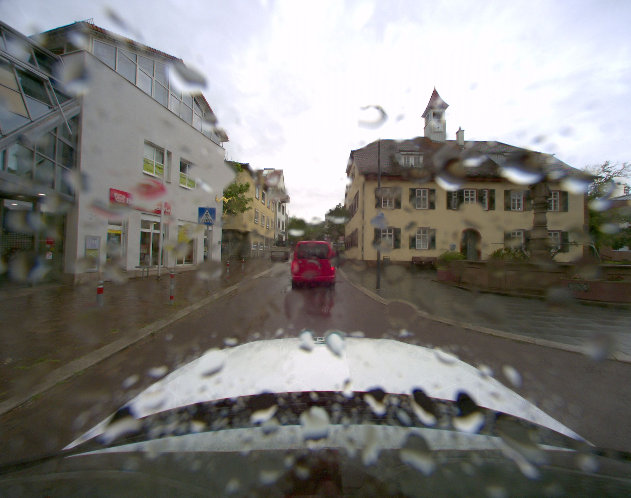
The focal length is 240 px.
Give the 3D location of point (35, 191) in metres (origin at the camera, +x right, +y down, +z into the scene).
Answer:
(-9.01, -1.76, 7.47)

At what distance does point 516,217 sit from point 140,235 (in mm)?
24415

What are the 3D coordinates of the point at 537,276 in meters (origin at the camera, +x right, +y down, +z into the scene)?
(6.91, 0.90, 7.50)

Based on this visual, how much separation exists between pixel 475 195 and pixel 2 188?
80.5 feet

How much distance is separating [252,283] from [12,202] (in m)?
9.78

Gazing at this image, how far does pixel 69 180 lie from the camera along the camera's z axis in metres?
8.66

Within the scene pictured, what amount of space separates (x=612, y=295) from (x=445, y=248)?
39.9 feet

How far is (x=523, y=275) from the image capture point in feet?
25.4

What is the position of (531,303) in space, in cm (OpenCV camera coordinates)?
(666, 175, 745)

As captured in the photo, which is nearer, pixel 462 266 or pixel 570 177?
pixel 462 266

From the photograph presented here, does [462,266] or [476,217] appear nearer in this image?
[462,266]

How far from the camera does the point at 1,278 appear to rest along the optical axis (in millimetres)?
7389

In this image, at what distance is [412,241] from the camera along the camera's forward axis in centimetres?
1795

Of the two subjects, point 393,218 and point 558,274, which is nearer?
point 558,274

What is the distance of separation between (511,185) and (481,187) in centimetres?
220

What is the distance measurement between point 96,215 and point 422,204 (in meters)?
19.0

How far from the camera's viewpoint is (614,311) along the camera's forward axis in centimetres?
561

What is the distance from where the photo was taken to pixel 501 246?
58.7 ft

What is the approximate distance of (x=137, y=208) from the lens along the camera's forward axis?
10799 millimetres

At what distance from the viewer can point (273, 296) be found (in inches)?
284

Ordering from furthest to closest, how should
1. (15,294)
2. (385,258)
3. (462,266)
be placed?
(385,258), (462,266), (15,294)

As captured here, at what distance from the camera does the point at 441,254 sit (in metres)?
17.6

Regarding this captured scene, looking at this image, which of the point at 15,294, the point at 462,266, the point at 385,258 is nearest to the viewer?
the point at 15,294
